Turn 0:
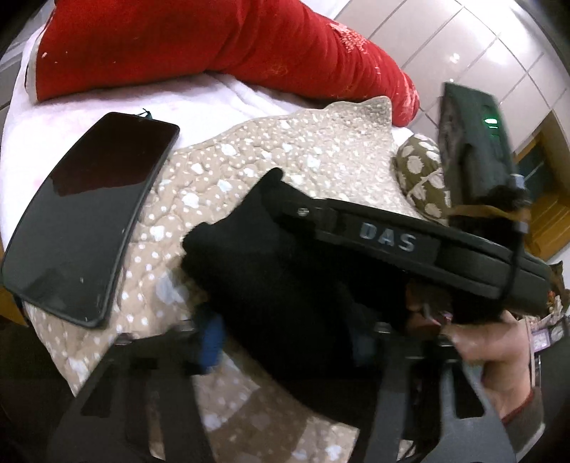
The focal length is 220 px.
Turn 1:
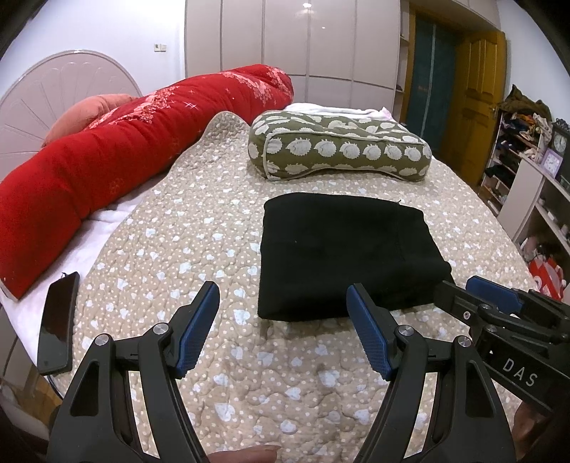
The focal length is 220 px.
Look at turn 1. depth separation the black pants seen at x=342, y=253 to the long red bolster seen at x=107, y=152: 7.6 centimetres
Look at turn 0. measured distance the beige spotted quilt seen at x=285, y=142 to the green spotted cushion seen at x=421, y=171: 27.2 centimetres
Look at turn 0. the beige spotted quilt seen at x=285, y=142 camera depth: 22.0 centimetres
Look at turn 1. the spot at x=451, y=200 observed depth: 38.6 centimetres
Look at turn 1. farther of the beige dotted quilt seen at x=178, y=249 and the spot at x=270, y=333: the beige dotted quilt seen at x=178, y=249
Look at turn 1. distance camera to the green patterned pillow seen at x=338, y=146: 38.6 centimetres
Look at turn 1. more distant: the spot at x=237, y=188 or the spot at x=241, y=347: the spot at x=237, y=188
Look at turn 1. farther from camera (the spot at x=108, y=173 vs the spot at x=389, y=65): the spot at x=389, y=65
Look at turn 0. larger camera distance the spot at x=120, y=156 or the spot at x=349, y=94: the spot at x=349, y=94
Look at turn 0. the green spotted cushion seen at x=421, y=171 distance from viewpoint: 33.0 centimetres
